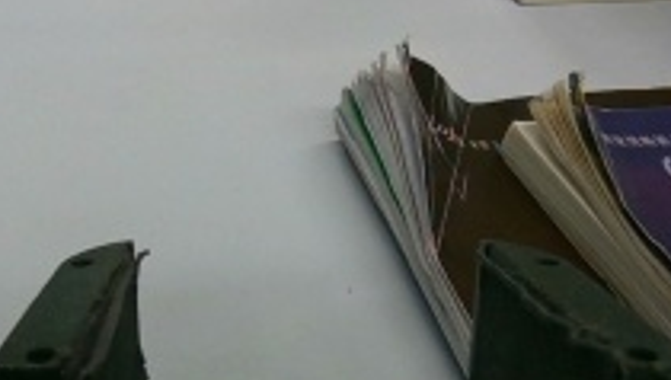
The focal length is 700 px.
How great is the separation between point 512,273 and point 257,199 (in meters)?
0.095

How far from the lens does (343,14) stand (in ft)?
0.851

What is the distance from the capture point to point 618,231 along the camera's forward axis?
0.160 meters

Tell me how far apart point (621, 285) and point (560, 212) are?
2.3 cm

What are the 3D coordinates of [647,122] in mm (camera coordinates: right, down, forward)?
(81, -17, 196)

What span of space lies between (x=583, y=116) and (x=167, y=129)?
0.108 meters

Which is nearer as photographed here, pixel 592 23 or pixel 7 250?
pixel 7 250

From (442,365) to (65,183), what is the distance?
102 mm

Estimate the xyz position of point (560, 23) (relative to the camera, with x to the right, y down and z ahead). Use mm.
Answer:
(84, -62, 279)

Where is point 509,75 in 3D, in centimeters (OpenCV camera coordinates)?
(5.7, -3.8, 24.5)

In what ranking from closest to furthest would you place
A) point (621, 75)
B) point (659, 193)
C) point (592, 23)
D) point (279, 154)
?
point (659, 193), point (279, 154), point (621, 75), point (592, 23)

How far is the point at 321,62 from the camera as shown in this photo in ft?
0.763

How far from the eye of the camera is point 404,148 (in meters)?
0.166

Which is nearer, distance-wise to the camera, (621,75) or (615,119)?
(615,119)

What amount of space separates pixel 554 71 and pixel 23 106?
0.570ft

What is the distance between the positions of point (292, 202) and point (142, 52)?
0.268 ft

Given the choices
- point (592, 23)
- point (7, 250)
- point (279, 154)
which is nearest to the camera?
point (7, 250)

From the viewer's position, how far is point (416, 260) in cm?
15.6

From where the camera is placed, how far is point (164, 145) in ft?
0.620

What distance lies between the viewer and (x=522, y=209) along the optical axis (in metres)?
0.178

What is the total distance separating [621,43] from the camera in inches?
10.86

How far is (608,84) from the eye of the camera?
0.822ft
